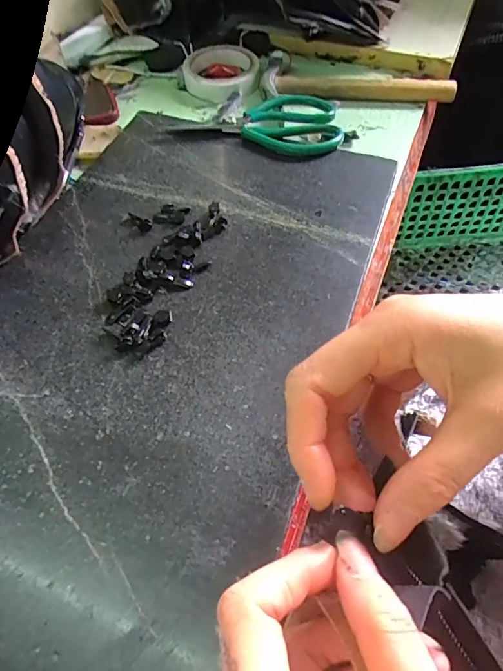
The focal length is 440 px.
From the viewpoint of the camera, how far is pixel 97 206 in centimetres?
41.4

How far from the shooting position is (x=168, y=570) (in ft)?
0.80

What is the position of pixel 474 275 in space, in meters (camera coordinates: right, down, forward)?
(0.375, -0.100, 0.735)

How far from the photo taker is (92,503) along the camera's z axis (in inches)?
10.38

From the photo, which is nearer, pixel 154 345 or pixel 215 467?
pixel 215 467

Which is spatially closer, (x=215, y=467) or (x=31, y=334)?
(x=215, y=467)

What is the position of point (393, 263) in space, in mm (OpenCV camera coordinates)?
(243, -123, 746)

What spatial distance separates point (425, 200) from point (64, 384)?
2.024 ft

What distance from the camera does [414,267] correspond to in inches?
29.09

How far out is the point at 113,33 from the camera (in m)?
0.59

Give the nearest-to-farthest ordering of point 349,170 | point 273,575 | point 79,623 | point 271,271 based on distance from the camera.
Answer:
point 273,575, point 79,623, point 271,271, point 349,170

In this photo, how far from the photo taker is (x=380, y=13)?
0.56 metres

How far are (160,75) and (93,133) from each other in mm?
150

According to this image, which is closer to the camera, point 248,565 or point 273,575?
point 273,575

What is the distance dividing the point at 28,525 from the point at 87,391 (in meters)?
0.09

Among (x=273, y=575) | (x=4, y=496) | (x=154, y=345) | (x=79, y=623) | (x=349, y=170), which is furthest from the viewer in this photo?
(x=349, y=170)

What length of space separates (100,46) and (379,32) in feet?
1.21

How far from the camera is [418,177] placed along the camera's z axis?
0.67 m

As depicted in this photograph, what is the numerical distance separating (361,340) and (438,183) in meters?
0.62

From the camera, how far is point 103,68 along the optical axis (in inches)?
23.16

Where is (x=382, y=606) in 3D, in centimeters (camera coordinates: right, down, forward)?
(4.0, 8.3, 13.4)

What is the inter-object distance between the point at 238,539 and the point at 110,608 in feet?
0.25

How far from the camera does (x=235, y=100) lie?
54.1 cm
